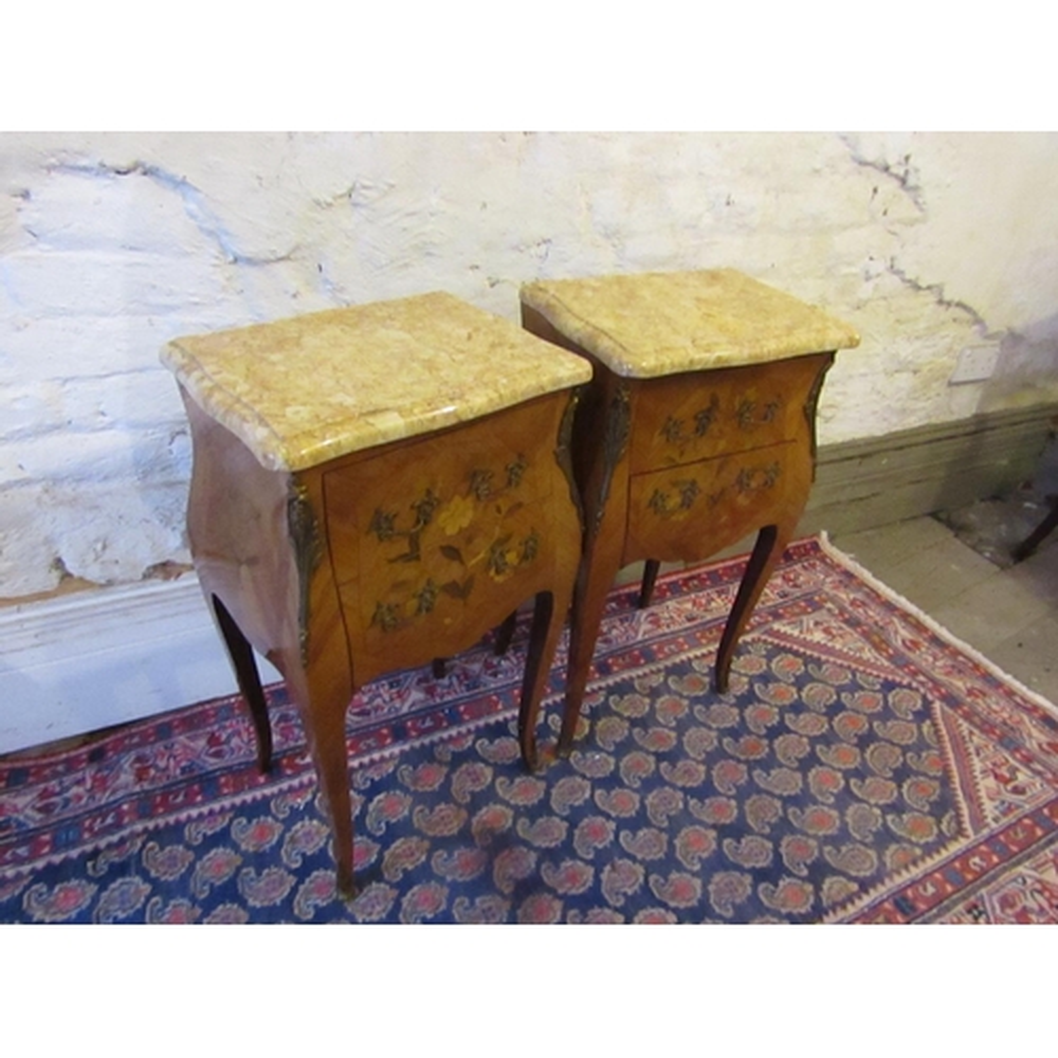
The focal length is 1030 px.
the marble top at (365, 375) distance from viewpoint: 1.16 m.
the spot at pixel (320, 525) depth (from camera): 1.09 m.
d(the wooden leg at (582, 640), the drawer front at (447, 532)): 0.40 m.
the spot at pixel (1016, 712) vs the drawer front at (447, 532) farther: The spot at pixel (1016, 712).
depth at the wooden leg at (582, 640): 1.53 m.
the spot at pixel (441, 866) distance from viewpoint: 1.53 m.
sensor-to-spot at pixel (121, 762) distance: 1.65 m.
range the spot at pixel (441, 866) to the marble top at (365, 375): 0.77 m.
